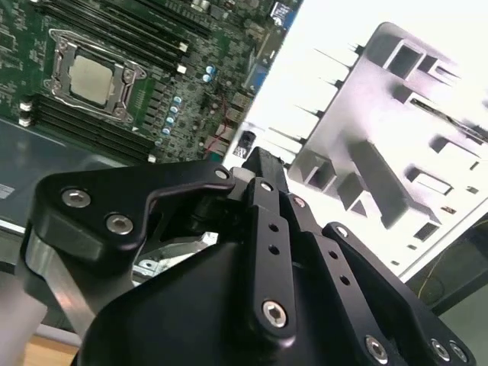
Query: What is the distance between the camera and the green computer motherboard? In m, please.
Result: 0.325
